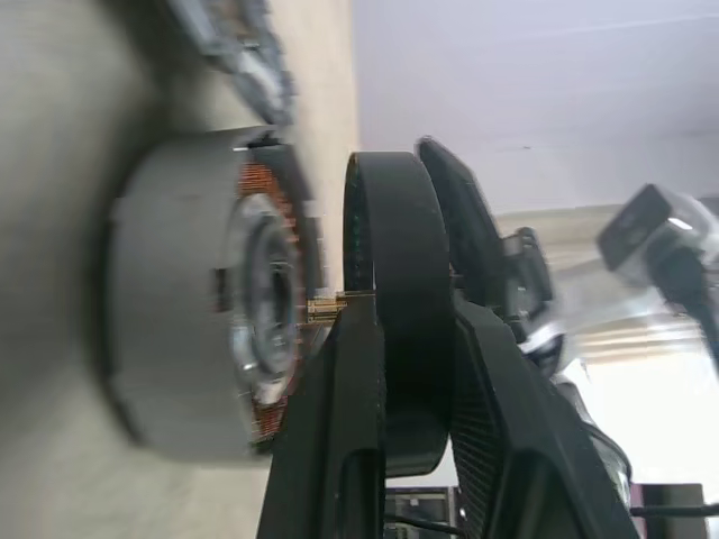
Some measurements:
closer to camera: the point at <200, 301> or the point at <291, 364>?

the point at <200, 301>

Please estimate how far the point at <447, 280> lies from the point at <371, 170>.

3.5 centimetres

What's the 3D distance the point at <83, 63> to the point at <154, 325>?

6.0 centimetres

